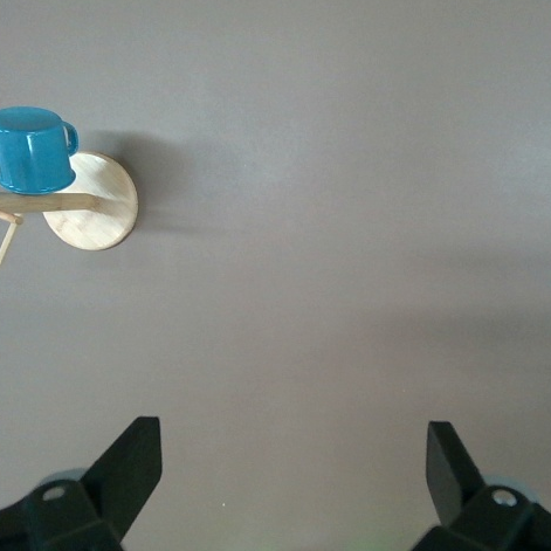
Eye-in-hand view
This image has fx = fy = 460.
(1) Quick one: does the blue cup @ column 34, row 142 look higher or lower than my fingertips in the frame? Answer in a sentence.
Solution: The blue cup @ column 34, row 142 is higher in the frame.
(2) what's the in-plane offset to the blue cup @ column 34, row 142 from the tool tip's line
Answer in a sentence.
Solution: Go 281 millimetres left and 170 millimetres up.
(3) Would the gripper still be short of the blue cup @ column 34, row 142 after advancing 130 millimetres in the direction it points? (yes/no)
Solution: yes
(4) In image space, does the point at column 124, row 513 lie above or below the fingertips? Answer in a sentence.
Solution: In the shot, the point at column 124, row 513 is below the fingertips.
